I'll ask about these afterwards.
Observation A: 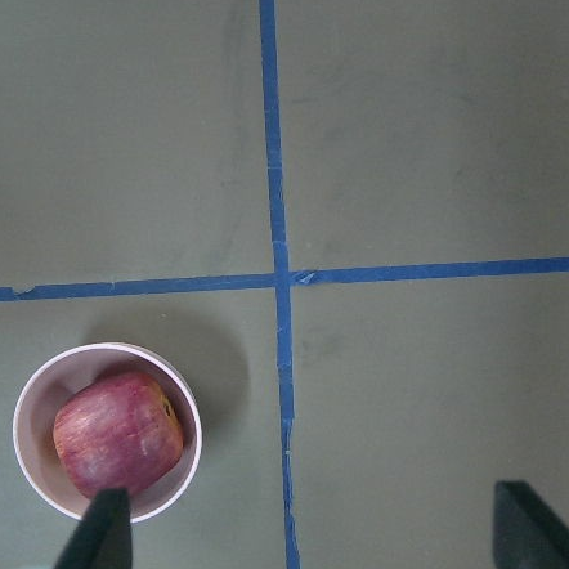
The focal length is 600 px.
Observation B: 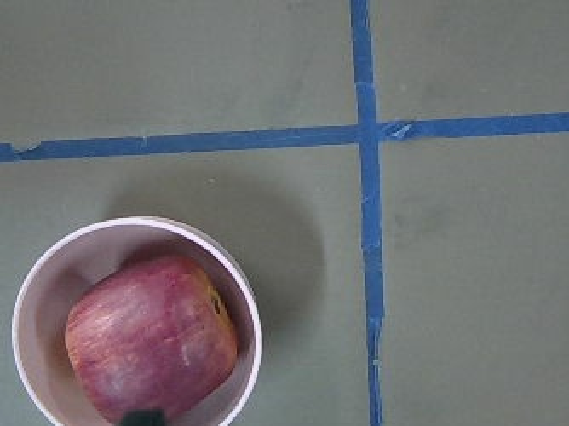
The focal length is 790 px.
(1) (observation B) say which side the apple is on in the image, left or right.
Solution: Left.
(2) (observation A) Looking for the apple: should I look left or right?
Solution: Left.
